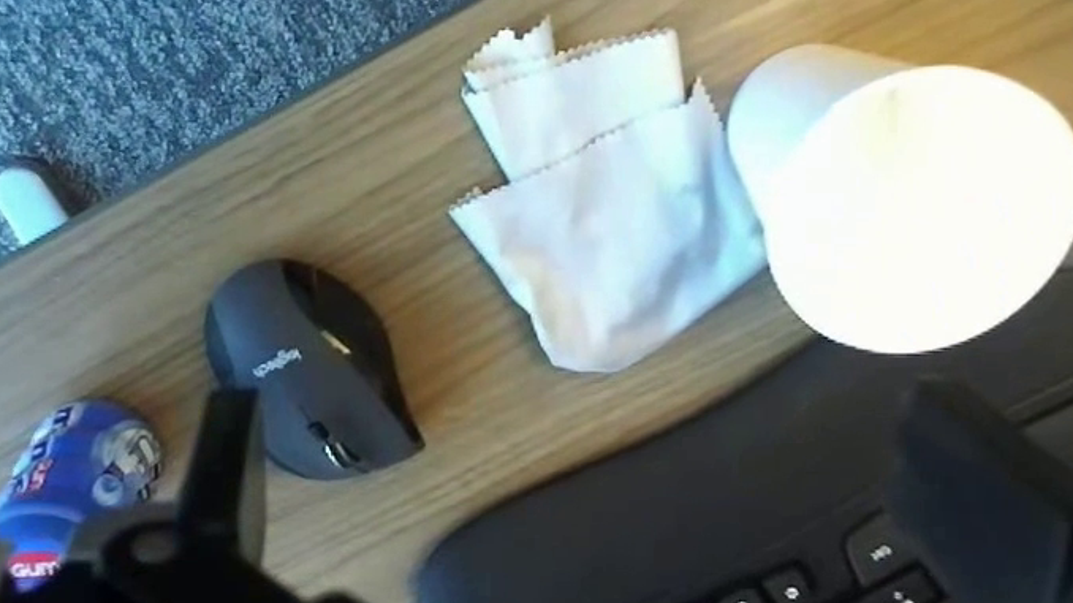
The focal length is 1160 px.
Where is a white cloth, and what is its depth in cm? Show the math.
Pixel: (618, 230)
Edge pixels: (500, 35), (696, 319)
Span in pixels = √((696 − 500)² + (319 − 35)²) = 345 px
Actual span ≈ 13.7 cm
Depth = focal length × actual span / span in pixels = 1160 × 13.7 / 345 = 46.1 cm
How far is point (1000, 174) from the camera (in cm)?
33.0
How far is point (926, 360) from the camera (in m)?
0.447
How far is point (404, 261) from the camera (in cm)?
46.3
